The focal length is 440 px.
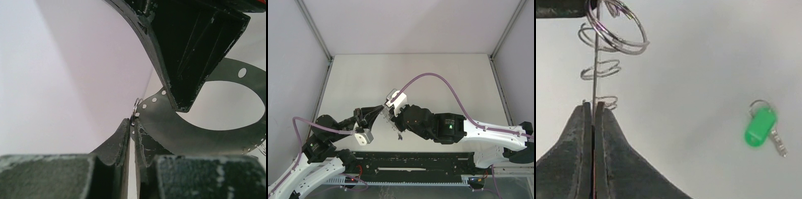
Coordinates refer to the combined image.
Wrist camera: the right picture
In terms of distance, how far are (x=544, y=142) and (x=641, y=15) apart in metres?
0.19

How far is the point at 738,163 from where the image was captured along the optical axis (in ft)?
1.61

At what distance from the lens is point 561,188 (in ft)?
0.26

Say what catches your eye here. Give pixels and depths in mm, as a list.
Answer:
- green key (760, 125): 501 mm

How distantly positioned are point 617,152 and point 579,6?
0.156ft

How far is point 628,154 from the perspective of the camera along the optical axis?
10.1 cm

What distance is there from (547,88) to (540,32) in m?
0.07

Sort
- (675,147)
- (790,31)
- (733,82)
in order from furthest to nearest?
(790,31), (733,82), (675,147)

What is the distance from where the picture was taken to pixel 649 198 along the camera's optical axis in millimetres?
77

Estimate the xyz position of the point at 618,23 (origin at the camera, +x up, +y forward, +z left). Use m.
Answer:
(0.090, 0.509, 0.061)

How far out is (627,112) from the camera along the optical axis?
0.48m

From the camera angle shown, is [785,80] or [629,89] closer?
[629,89]

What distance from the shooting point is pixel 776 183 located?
0.49 meters

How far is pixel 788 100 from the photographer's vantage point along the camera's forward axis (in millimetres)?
524

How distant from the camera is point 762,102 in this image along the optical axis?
1.694 ft

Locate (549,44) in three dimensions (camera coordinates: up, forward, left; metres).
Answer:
(0.062, 0.483, 0.137)
